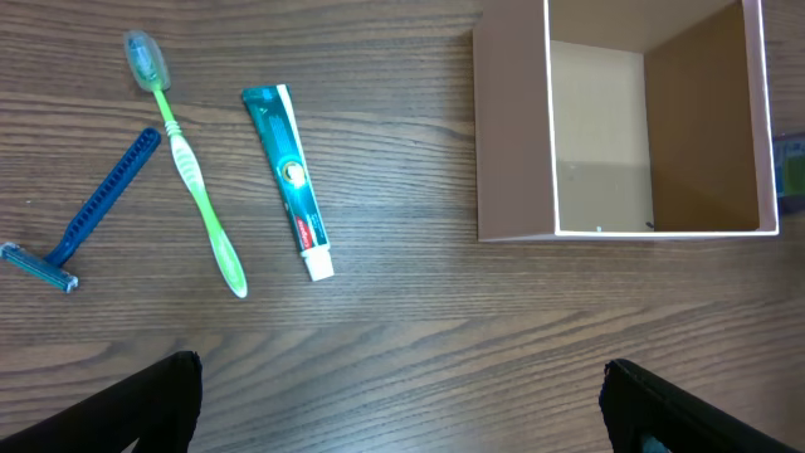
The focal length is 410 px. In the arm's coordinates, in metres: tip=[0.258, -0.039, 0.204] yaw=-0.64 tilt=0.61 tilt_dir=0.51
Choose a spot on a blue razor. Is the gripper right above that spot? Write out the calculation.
Blue razor: at (45, 268)
Spot straight below the gripper: (322, 298)
Gap right in the image ~ -0.165 m
Gap up in the image ~ 0.021 m
Image right, in the arm's axes = (cos(yaw), sin(yaw)) = (cos(-0.64), sin(-0.64)) = (0.802, -0.597)
Image up, in the arm's axes = (-sin(yaw), cos(yaw)) = (0.597, 0.802)
Move = gap right * image right + gap up * image up = -0.165 * (0.802, -0.597) + 0.021 * (0.597, 0.802) = (-0.120, 0.115) m
New position = tip + move = (0.258, -0.039) + (-0.120, 0.115) = (0.138, 0.076) m
Distance to move = sqrt((-0.120)**2 + 0.115**2) = 0.166 m
Lined up (within 0.02 m)? 0.166 >= 0.02, so no
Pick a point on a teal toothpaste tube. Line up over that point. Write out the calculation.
Teal toothpaste tube: at (267, 100)
Spot straight below the gripper: (322, 298)
Gap right in the image ~ -0.044 m
Gap up in the image ~ 0.142 m
Image right, in the arm's axes = (cos(yaw), sin(yaw)) = (cos(-0.64), sin(-0.64)) = (0.802, -0.597)
Image up, in the arm's axes = (-sin(yaw), cos(yaw)) = (0.597, 0.802)
Move = gap right * image right + gap up * image up = -0.044 * (0.802, -0.597) + 0.142 * (0.597, 0.802) = (0.049, 0.140) m
New position = tip + move = (0.258, -0.039) + (0.049, 0.140) = (0.307, 0.101) m
Distance to move = sqrt(0.049**2 + 0.140**2) = 0.148 m
Lined up to begin with (within 0.02 m)? 0.148 >= 0.02, so no
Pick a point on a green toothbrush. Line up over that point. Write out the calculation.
Green toothbrush: at (146, 62)
Spot straight below the gripper: (322, 298)
Gap right in the image ~ -0.118 m
Gap up in the image ~ 0.154 m
Image right, in the arm's axes = (cos(yaw), sin(yaw)) = (cos(-0.64), sin(-0.64)) = (0.802, -0.597)
Image up, in the arm's axes = (-sin(yaw), cos(yaw)) = (0.597, 0.802)
Move = gap right * image right + gap up * image up = -0.118 * (0.802, -0.597) + 0.154 * (0.597, 0.802) = (-0.003, 0.194) m
New position = tip + move = (0.258, -0.039) + (-0.003, 0.194) = (0.255, 0.155) m
Distance to move = sqrt((-0.003)**2 + 0.194**2) = 0.194 m
Lined up to begin with (within 0.02 m)? 0.194 >= 0.02, so no
